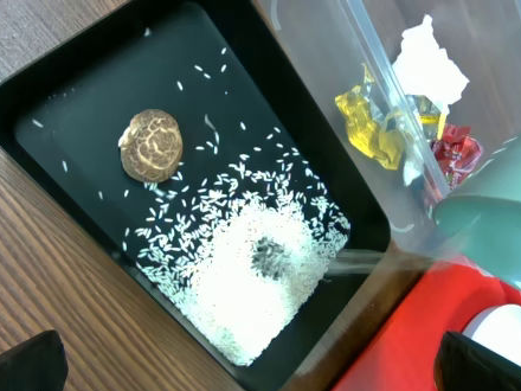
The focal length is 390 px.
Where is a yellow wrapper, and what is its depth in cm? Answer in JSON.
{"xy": [375, 140], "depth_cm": 30.9}
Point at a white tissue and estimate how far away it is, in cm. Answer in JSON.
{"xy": [431, 77], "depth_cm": 35.8}
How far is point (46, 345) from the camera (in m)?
0.087
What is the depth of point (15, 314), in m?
0.239
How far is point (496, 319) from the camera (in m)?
0.482
